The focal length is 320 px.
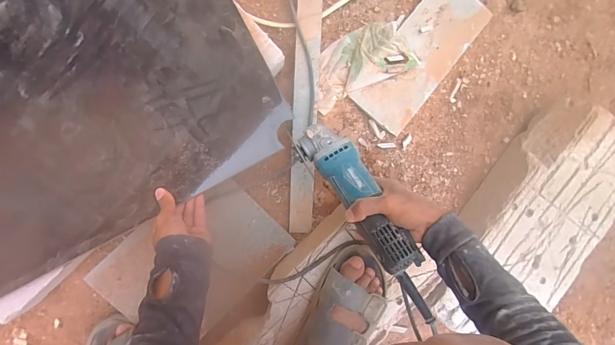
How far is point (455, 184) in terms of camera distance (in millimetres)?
646

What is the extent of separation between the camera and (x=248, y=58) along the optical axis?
486mm

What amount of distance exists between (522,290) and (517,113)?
448 millimetres

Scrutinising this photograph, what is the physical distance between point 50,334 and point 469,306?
0.684 m

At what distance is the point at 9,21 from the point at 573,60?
100.6cm

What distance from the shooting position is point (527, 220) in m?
0.560

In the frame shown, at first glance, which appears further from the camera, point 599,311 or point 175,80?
point 599,311

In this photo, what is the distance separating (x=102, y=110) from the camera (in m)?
0.478

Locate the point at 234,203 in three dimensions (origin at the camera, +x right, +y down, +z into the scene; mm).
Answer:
(-129, 56, 571)

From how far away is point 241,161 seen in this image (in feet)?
1.637

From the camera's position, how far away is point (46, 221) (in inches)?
18.55

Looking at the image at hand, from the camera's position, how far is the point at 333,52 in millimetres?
594

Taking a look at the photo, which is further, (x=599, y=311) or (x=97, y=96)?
(x=599, y=311)

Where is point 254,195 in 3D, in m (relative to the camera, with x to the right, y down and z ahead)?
(-0.099, 0.043, 0.598)

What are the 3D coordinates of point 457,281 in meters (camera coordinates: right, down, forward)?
(0.173, 0.126, 0.372)

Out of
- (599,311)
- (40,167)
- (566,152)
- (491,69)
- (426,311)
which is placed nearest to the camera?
(426,311)

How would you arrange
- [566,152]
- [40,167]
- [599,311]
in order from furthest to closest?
[599,311]
[566,152]
[40,167]

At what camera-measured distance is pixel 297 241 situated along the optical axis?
604 millimetres

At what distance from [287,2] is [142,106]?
0.318m

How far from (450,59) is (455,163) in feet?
0.664

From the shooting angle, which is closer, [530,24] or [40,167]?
[40,167]

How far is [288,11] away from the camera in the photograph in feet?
1.935

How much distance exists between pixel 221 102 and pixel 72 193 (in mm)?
256
